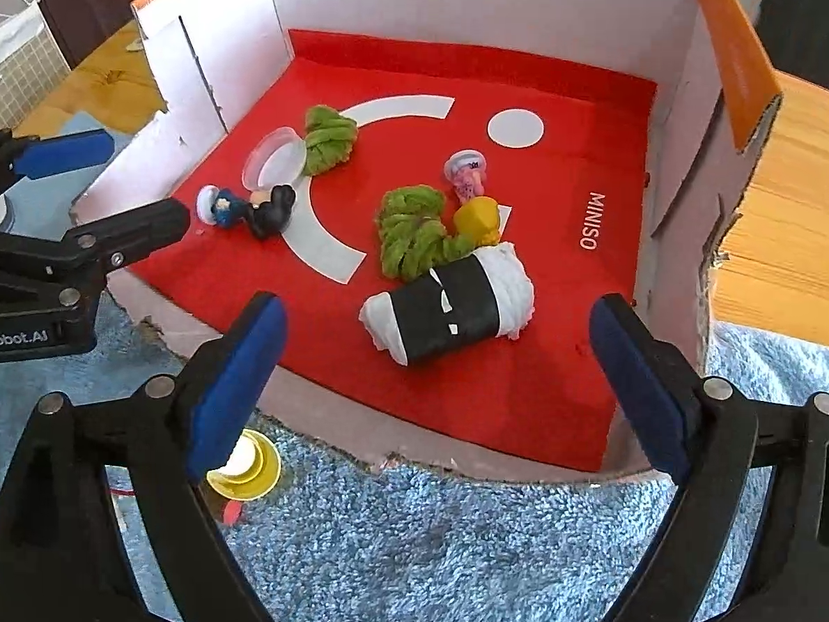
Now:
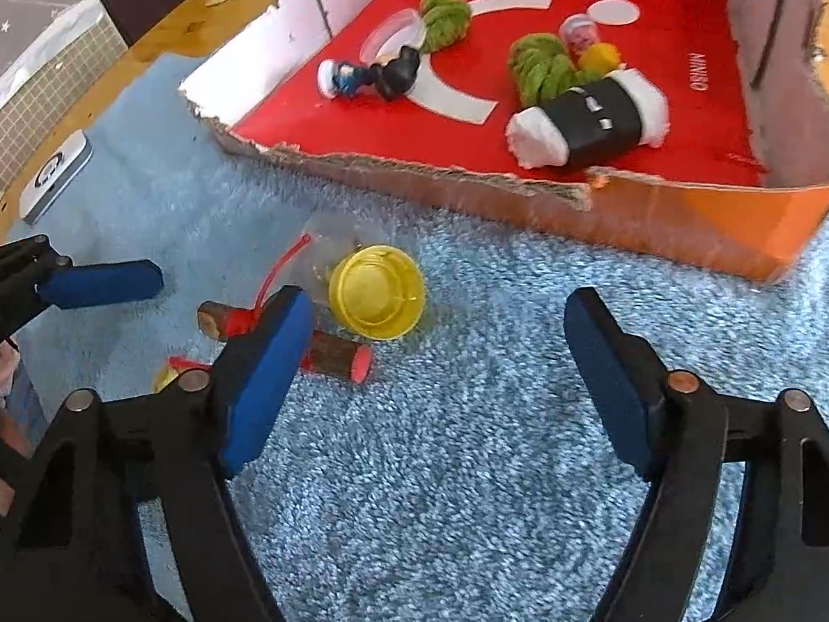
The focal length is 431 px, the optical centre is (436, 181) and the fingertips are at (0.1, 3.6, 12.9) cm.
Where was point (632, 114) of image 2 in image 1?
[489, 309]
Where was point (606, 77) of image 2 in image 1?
[472, 255]
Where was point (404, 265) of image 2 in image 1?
[263, 439]
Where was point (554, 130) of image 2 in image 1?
[397, 335]
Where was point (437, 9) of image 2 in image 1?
[319, 132]
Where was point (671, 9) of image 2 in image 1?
[582, 126]
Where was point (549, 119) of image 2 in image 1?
[395, 320]
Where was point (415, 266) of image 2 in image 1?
[271, 443]
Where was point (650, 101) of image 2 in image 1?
[511, 293]
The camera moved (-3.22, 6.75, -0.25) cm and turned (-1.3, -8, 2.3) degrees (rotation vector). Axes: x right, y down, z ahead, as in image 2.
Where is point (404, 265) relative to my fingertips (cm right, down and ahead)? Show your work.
In image 1: (263, 439)
Lens distortion: too large to triangulate
Depth ≈ 14.0 cm
Right of the camera = (x - centre x) × depth / focal length = (404 - 436) × 14.0 / 431 = -1.0 cm
Down from the camera = (y - centre y) × depth / focal length = (265 - 181) × 14.0 / 431 = 2.7 cm
Offset = (right, down, depth) - fingertips = (-1.0, 2.7, 14.0) - (0.1, 3.6, 12.9) = (-1.1, -0.9, 1.1) cm
Between the fingers? maybe
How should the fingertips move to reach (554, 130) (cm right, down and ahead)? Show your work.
In image 1: (397, 335)
Lens distortion: small
Corrected for the turn = (397, 335) rotated by (1.3, 8, -2.3) degrees = (463, 324)
Parallax in y = 324 - 130 = 194 px
Pixels from centre = 324 - 181 = 143 px
Depth = (focal length × move down - pixels from centre × move ahead) / parallax = (431 × 6.75 - 143 × (-0.25)) / 194 = (2909.25 - (-35.75)) / 194 = 2945 / 194 = 15.2 cm
Right of the camera = (x - centre x) × depth / focal length = (554 - 436) × 15.2 / 431 = 4.2 cm
Down from the camera = (y - centre y) × depth / focal length = (130 - 181) × 15.2 / 431 = -1.8 cm
Offset = (right, down, depth) - fingertips = (4.2, -1.8, 15.2) - (0.1, 3.6, 12.9) = (4.1, -5.4, 2.3) cm
Between the fingers? no
